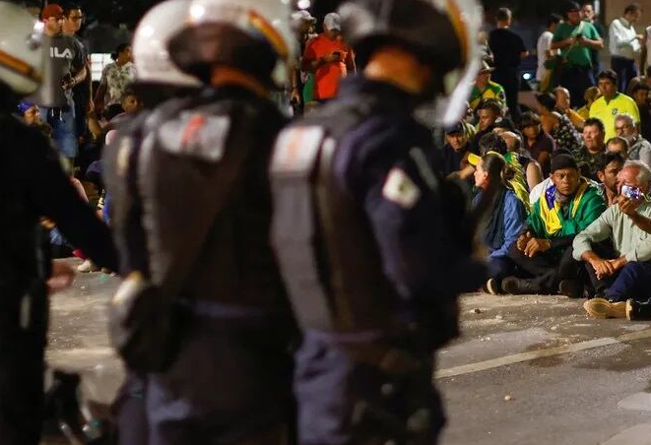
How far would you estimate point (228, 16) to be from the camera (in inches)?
185

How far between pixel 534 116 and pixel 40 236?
38.2ft

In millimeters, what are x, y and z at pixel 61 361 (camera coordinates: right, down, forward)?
(-1281, 678, 8735)

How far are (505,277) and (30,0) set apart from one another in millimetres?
24949

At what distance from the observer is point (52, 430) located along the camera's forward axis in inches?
225

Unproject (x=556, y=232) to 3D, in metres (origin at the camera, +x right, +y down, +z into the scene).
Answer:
(1.70, 0.08, 12.88)

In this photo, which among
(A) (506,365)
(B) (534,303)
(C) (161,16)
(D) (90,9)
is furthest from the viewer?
(D) (90,9)

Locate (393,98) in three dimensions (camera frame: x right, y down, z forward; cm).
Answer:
(17, -31, 440)

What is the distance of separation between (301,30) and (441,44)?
1285 centimetres

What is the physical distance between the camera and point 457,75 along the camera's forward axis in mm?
4522

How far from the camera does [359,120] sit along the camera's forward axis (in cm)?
431

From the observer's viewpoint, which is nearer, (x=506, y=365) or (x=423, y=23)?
(x=423, y=23)

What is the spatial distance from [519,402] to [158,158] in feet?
16.2

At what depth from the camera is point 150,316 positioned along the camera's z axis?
4.59 metres

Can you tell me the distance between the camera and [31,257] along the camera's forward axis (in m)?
5.40

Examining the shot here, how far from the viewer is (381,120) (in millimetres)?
4308

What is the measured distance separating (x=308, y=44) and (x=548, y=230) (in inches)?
254

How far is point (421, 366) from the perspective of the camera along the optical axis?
4376 millimetres

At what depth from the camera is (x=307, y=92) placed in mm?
18525

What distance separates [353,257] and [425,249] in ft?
0.66

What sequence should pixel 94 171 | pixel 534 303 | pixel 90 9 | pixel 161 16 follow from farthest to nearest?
pixel 90 9 > pixel 94 171 > pixel 534 303 > pixel 161 16

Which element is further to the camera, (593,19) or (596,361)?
(593,19)

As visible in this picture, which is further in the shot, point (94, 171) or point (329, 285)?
point (94, 171)
